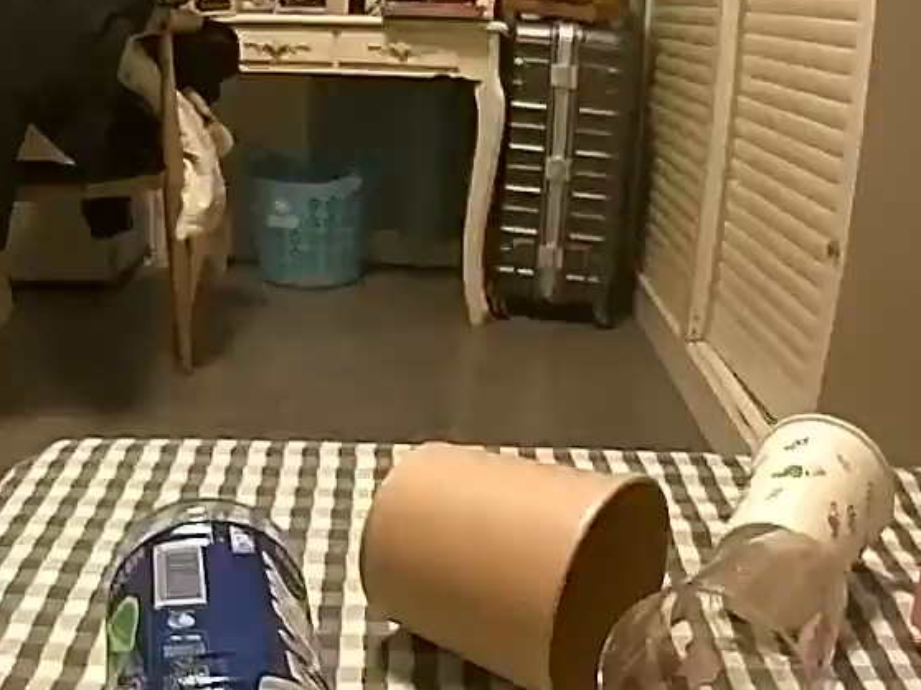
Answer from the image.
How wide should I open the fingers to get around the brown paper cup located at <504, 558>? 7.2 cm.
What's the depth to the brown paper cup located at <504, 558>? 32.9 cm.
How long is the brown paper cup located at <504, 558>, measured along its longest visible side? 10.2 cm.
